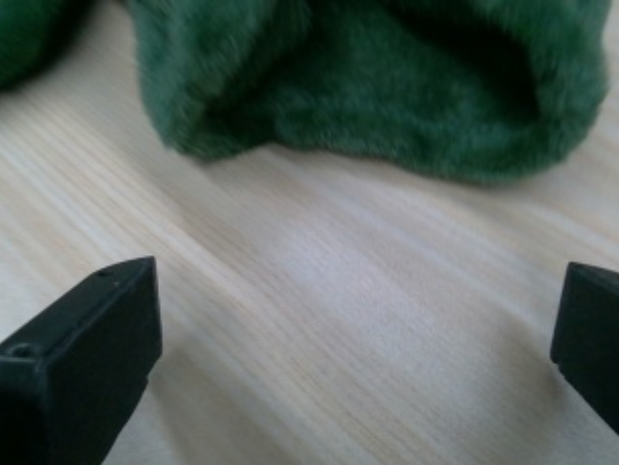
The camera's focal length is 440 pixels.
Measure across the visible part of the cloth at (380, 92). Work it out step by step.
True size ~ 11.0 cm
Endpoints: (141, 92), (605, 92)
Size in the image = 605 - 141 = 464 px
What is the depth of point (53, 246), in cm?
11.4
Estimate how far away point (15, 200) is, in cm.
12.0
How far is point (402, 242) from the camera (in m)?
0.116
